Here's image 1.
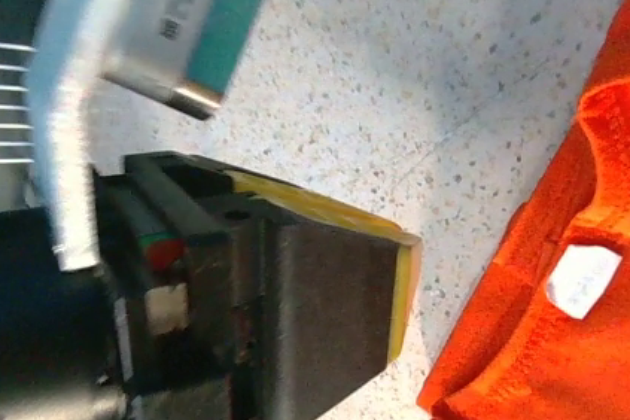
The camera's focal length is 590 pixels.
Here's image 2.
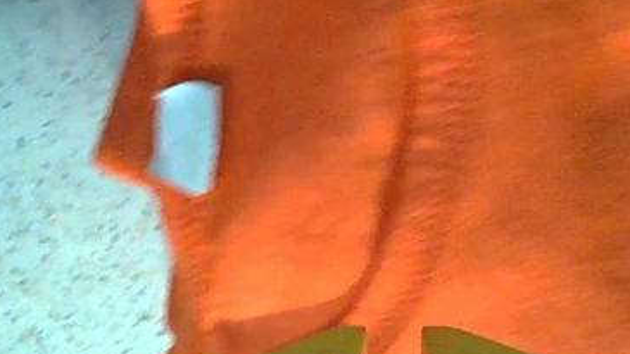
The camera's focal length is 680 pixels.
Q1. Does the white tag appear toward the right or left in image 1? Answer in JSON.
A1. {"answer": "right"}

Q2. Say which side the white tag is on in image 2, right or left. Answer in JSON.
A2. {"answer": "left"}

